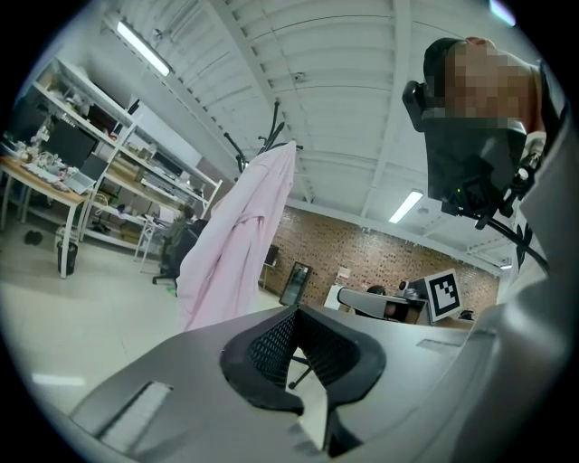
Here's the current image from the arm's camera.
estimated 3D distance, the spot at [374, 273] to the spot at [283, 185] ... 3.1 metres.
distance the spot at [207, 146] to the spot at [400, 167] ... 3.7 metres.
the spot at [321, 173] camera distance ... 2.6 metres.
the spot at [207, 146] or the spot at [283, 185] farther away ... The spot at [207, 146].
